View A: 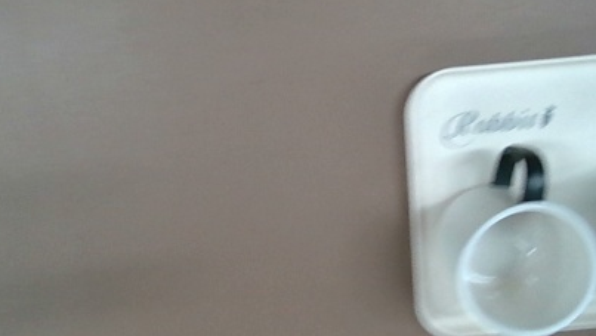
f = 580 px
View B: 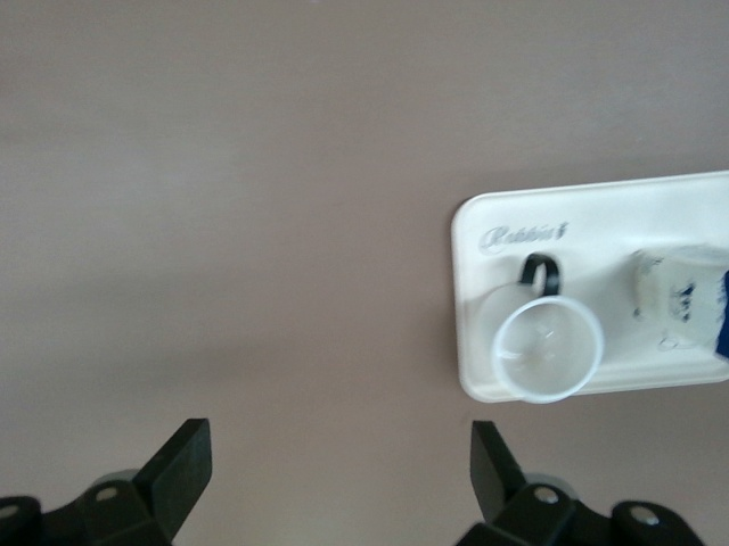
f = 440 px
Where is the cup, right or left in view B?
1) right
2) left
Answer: 1) right
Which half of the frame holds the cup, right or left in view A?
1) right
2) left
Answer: 1) right
